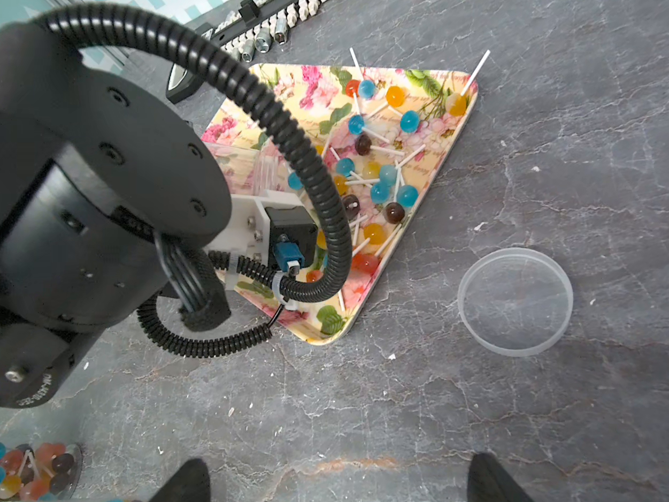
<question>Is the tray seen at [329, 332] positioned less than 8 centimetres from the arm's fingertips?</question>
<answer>no</answer>
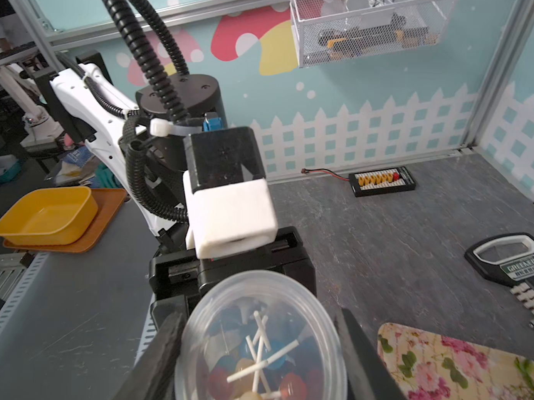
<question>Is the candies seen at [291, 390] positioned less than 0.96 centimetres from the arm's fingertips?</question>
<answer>no</answer>
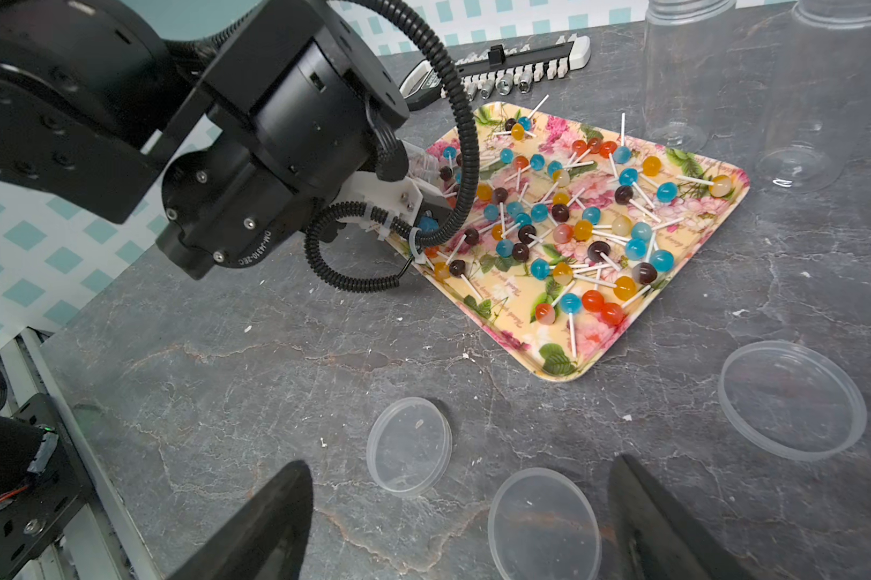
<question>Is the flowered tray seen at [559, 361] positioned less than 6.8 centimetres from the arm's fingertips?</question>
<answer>no</answer>
